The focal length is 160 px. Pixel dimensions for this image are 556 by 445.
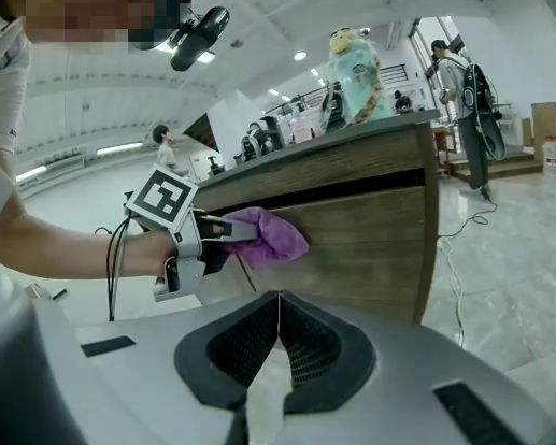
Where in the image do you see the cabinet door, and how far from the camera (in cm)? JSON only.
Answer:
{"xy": [364, 250], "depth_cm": 23.5}

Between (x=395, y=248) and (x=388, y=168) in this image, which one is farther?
(x=395, y=248)

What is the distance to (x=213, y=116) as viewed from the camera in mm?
3304

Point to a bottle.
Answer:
[355,66]

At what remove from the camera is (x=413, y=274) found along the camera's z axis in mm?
211

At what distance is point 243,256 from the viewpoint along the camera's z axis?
0.914 feet

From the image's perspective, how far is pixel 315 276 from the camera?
0.300m

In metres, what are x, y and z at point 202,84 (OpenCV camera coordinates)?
(-1.535, -2.778, 2.507)

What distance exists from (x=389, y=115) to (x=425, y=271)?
0.865 feet

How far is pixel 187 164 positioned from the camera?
4847 millimetres

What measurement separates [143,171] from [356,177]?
571.6 centimetres

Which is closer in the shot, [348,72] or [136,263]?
[136,263]

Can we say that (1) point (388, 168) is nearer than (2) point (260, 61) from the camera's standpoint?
Yes

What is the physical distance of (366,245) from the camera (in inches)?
9.05

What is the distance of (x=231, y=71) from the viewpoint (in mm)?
2446

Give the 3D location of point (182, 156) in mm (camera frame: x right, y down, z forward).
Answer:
(-3150, -2144, 4681)

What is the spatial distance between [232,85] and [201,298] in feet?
12.323

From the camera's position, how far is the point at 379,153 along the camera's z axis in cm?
17.1

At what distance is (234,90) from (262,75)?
2.177ft
